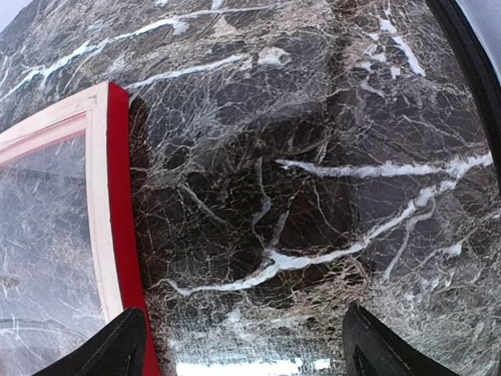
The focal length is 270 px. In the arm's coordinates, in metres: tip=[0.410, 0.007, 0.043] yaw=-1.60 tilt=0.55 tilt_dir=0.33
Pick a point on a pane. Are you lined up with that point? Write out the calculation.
Pane: at (49, 297)
Spot straight below the gripper: (258, 299)
Offset right in the image: about -0.162 m
Offset up in the image: about -0.026 m
Image right, in the arm's axes = (cos(yaw), sin(yaw)) = (cos(-1.60), sin(-1.60)) = (-0.029, -1.000)
Image up, in the arm's axes = (-sin(yaw), cos(yaw)) = (1.000, -0.029)
Move = offset right * image right + offset up * image up = -0.162 * (-0.029, -1.000) + (-0.026) * (1.000, -0.029) = (-0.021, 0.163) m
Target = tip + move = (0.410, 0.007) + (-0.021, 0.163) = (0.389, 0.170) m
Length of the move = sqrt((-0.021)^2 + 0.163^2) = 0.164 m
Lined up (within 0.02 m)? 0.164 >= 0.02, so no
